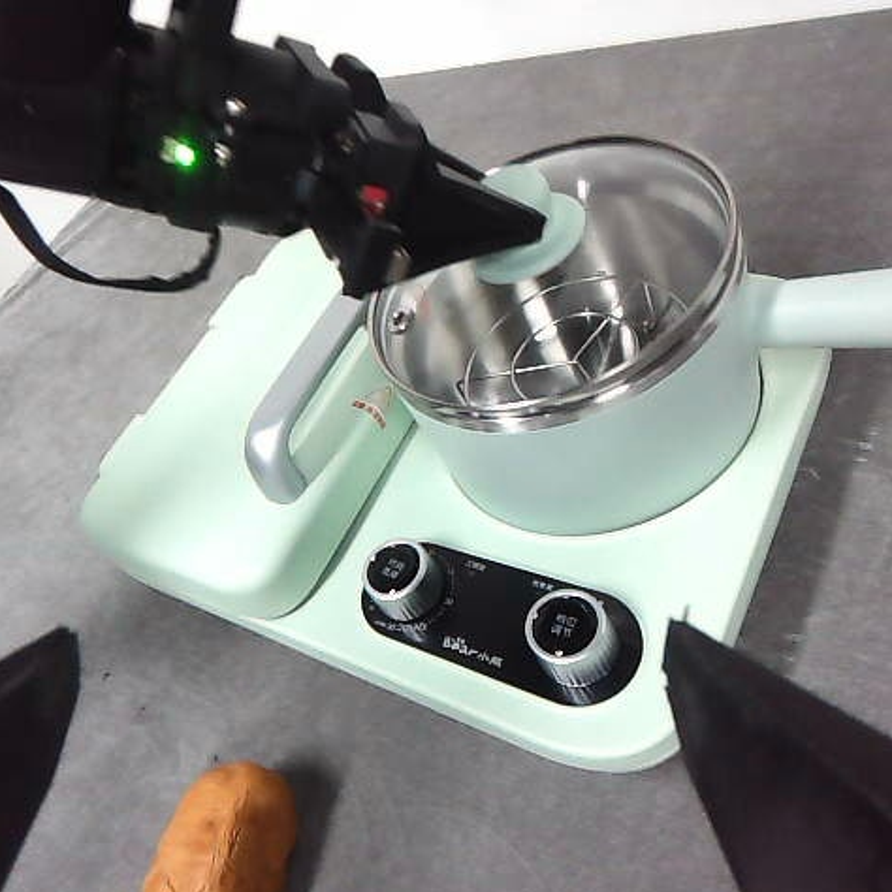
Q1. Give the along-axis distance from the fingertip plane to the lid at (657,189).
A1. 27.1 cm in the pointing direction.

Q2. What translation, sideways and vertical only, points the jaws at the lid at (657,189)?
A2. It needs 12.1 cm to the right and 4.4 cm up.

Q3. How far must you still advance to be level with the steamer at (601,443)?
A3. Roughly 20.1 cm.

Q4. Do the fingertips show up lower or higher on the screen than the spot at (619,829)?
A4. In the frame, the fingertips appear higher than the spot at (619,829).

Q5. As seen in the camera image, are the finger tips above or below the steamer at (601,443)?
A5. In the camera image, the finger tips are below the steamer at (601,443).

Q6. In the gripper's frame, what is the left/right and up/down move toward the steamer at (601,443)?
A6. The alignment correction needed for the steamer at (601,443) in the gripper's frame is 8.8 cm to the right and 4.4 cm down.

